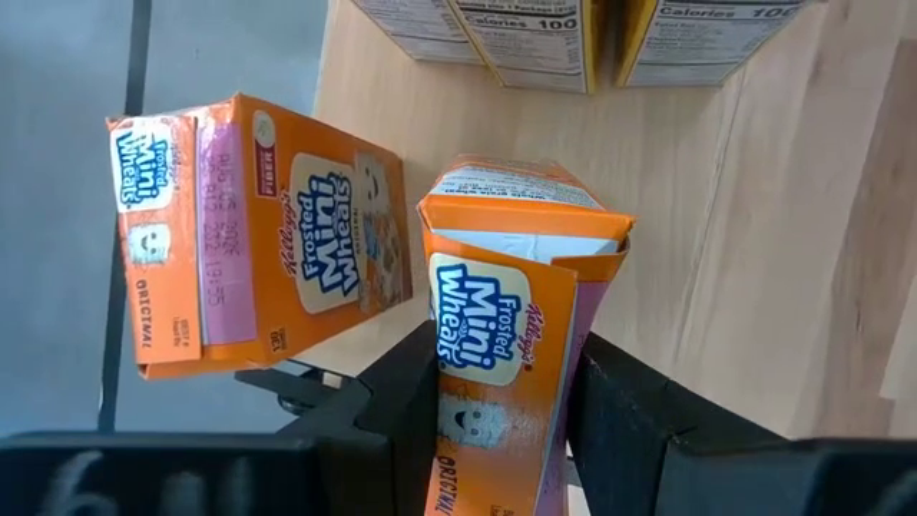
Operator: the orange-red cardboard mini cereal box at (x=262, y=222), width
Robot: It's about 6.9 cm across.
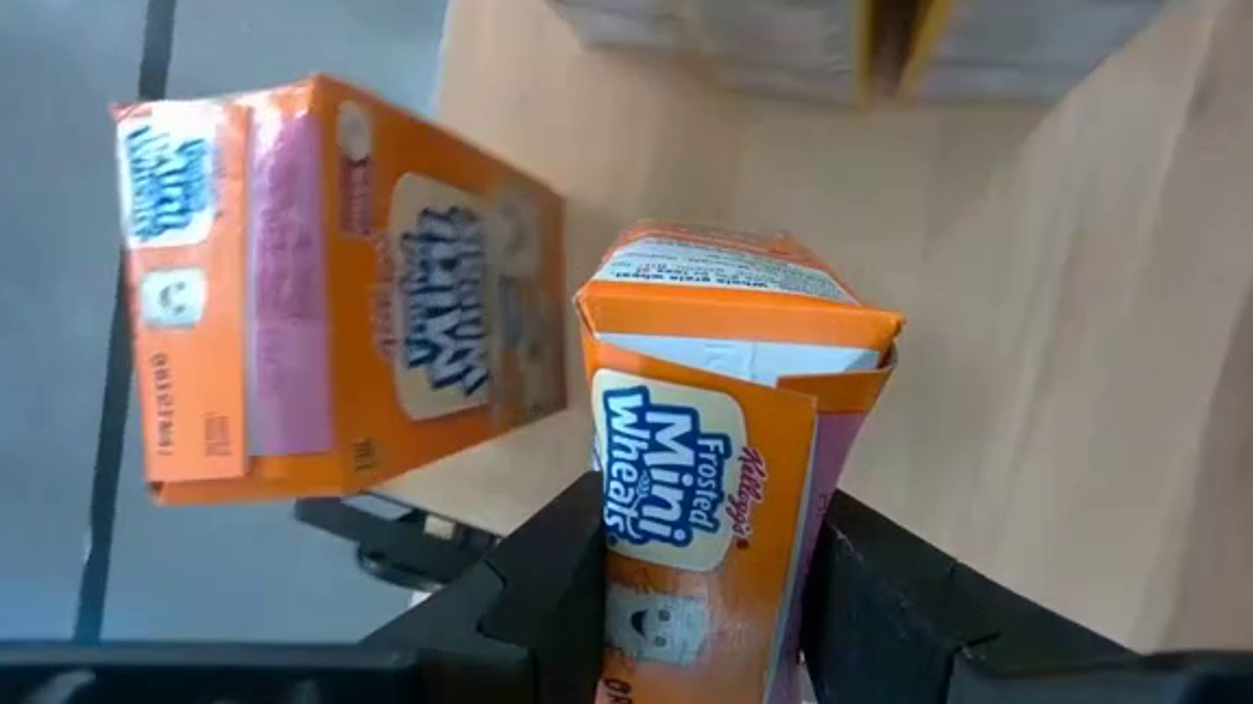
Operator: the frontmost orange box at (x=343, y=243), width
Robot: It's about 7.0 cm across.
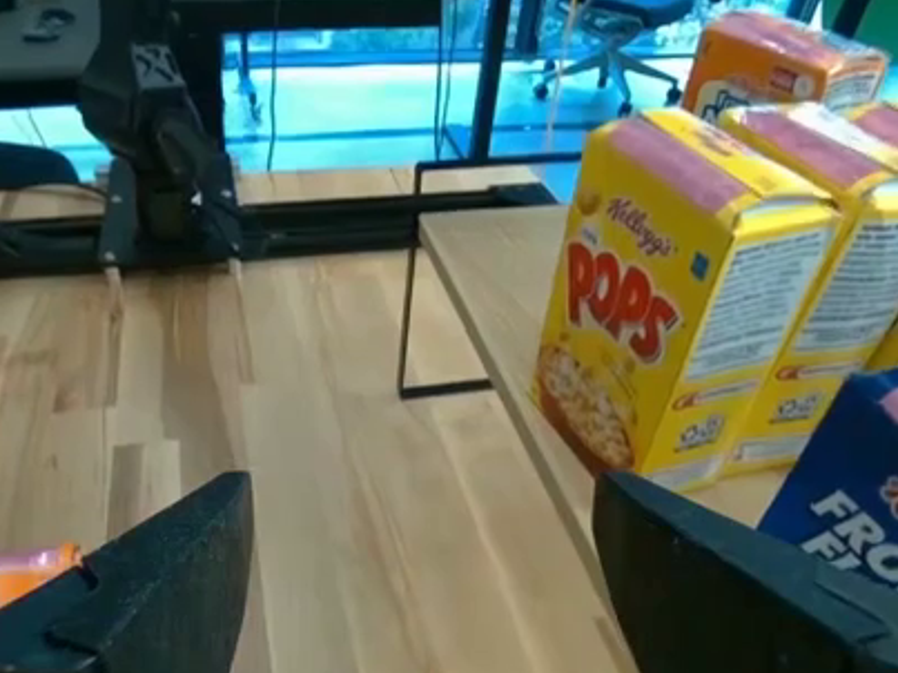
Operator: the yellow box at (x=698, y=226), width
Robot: It's about 7.9 cm across.
